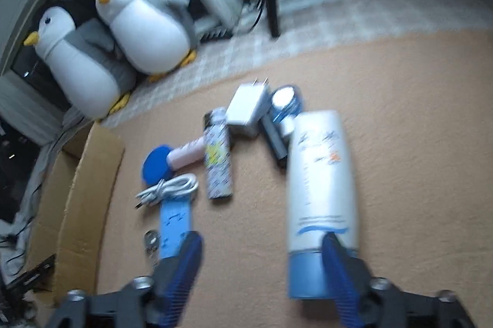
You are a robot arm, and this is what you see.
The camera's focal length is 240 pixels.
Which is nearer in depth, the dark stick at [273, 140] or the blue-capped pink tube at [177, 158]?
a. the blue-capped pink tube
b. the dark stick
b
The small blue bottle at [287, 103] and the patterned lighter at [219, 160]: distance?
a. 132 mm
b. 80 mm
b
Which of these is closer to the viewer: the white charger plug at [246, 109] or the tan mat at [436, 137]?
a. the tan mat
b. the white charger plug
a
